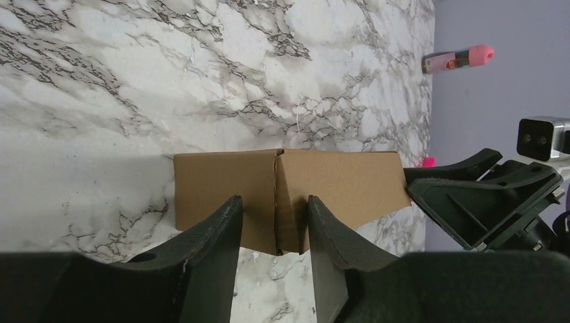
### side-to-side offset of the box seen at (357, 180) from fingertips
A) right 2 in
B) left 2 in
A) right 2 in

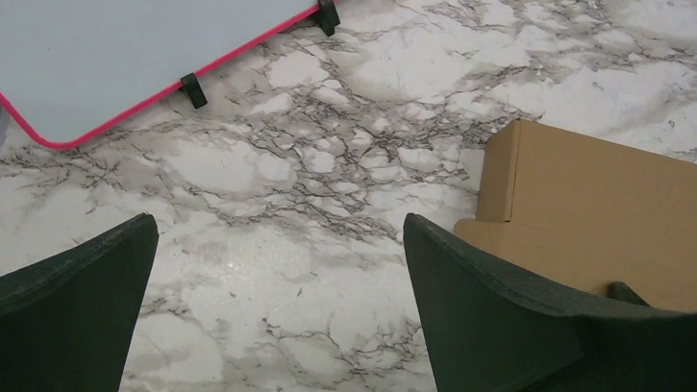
### side-to-side offset of the whiteboard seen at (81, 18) from fingertips
A) left 6 in
B) right 6 in
A) left 6 in

